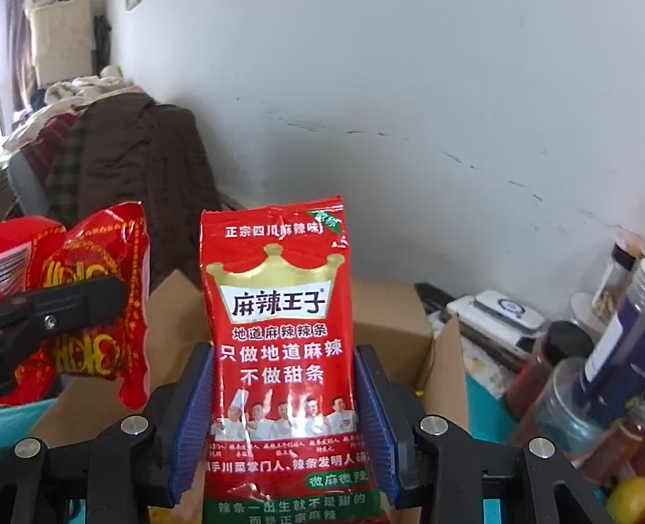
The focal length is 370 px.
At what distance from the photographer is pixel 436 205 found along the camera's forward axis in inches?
21.05

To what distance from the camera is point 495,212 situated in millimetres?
459

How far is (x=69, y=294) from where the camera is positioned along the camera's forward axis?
0.112 meters

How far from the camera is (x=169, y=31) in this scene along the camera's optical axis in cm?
113.3

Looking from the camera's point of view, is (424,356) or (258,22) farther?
(258,22)

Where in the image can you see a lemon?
(630, 501)

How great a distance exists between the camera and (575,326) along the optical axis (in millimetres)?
320

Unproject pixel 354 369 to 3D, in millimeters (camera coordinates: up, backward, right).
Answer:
(-33, -113, 10)

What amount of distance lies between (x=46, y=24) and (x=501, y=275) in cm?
305.5

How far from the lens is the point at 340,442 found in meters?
0.101

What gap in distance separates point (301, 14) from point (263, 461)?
2.455 ft

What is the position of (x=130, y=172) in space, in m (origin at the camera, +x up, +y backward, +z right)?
(0.187, -0.687, -0.395)

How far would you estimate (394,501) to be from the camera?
0.066 metres

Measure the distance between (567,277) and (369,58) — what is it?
0.436 m

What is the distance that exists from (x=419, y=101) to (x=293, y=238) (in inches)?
17.67

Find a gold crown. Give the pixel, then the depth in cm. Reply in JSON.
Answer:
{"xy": [273, 268], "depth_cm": 13.3}

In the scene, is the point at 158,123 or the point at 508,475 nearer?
the point at 508,475

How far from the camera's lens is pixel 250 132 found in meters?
0.889

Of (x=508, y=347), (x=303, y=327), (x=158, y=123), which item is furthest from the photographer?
(x=158, y=123)
